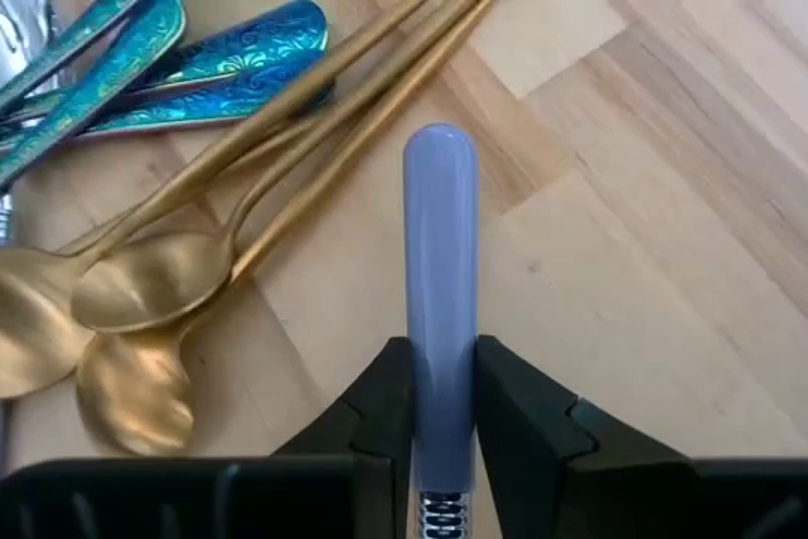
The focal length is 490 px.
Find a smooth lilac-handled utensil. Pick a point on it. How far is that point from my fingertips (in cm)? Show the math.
Where the fingertips would meet: pixel (451, 355), depth ≈ 10.9 cm
Smooth lilac-handled utensil: pixel (439, 154), depth ≈ 9.7 cm
Ahead = object depth − fingertip depth = 9.7 − 10.9 = -1.2 cm
Right of the fingertips ≈ -0.4 cm
Down from the fingertips ≈ -4.2 cm
Distance = √(ahead² + right² + down²) = √((-1.2)² + (-0.4)² + (-4.2)²) = 4.4 cm
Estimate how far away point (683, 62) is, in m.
0.138
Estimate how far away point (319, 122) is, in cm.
14.2
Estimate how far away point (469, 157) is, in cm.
9.8
